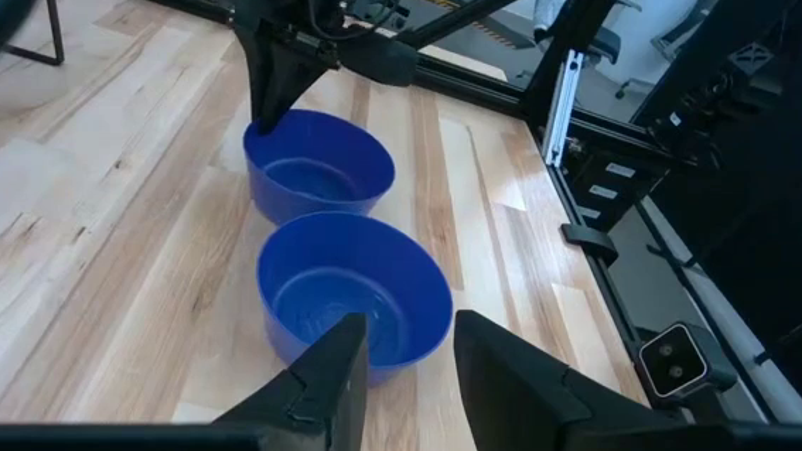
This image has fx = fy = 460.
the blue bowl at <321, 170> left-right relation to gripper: Left.
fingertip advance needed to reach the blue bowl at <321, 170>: 31.7 cm.
